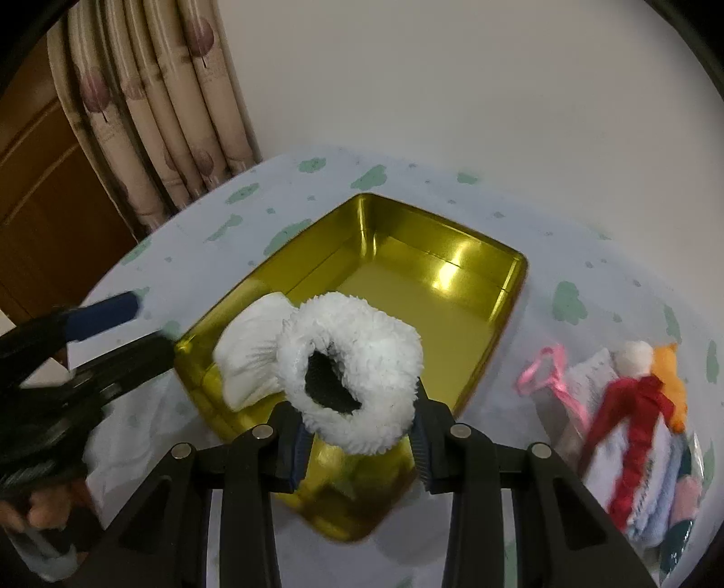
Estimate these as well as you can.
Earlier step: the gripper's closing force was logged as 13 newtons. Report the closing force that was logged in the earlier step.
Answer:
13 newtons
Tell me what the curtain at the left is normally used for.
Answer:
A curtain is normally used to cover a window or opening for privacy or to block light.
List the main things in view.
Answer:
In view are a gold metal tray, a fluffy white item, black gripper parts, a patterned table covering, a curtain, a plain wall and a pile of small colorful items with a red ribbon.
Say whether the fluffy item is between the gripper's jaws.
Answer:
Yes, it is.
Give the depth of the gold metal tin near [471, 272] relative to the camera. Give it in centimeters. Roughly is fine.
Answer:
25 cm
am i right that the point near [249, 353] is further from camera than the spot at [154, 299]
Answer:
No
